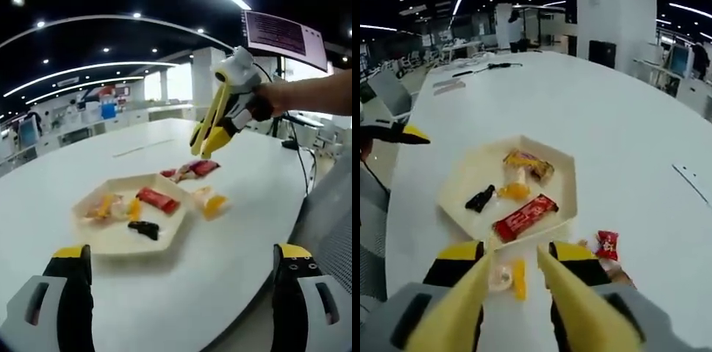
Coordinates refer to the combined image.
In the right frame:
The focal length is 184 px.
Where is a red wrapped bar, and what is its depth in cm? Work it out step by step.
Position in the image: (524, 217)
Opposite edges: (498, 235), (552, 200)
Span in the image = sqrt((552 - 498)^2 + (235 - 200)^2) = 64 px
Actual span ≈ 8.6 cm
Depth = focal length * actual span / span in the image = 184 * 8.6 / 64 = 24.7 cm
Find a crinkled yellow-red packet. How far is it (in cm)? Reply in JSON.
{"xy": [528, 163], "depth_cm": 29.5}
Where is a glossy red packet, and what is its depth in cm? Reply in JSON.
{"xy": [606, 244], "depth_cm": 19.9}
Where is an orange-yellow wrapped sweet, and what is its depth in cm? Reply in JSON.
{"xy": [518, 278], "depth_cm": 17.3}
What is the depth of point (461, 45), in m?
4.311
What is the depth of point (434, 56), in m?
5.115
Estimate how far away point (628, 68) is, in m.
2.147
